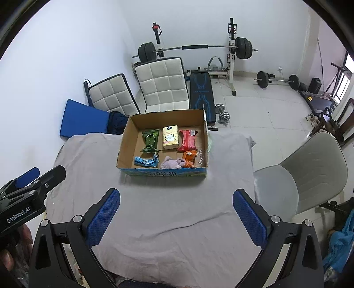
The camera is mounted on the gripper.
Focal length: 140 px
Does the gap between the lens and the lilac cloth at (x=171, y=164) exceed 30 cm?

yes

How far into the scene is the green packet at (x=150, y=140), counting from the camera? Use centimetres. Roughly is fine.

58 cm

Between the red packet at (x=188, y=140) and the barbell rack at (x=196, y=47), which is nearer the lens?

the red packet

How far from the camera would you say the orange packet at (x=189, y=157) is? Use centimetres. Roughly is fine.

50 cm

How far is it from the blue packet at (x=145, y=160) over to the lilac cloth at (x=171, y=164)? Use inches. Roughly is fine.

5 in

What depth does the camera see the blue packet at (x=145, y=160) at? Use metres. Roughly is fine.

0.56 m

